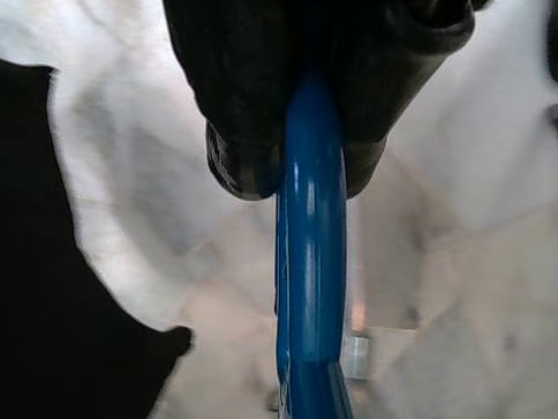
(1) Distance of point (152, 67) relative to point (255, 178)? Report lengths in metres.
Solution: About 0.659 m, straight-line.
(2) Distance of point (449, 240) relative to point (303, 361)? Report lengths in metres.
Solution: About 0.641 m, straight-line.
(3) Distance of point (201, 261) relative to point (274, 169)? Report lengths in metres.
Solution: About 0.671 m, straight-line.
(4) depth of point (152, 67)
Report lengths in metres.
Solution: Maybe 0.684 m.
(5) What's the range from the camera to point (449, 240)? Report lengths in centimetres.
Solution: Around 66.7 cm.
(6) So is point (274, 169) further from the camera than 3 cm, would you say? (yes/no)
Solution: yes
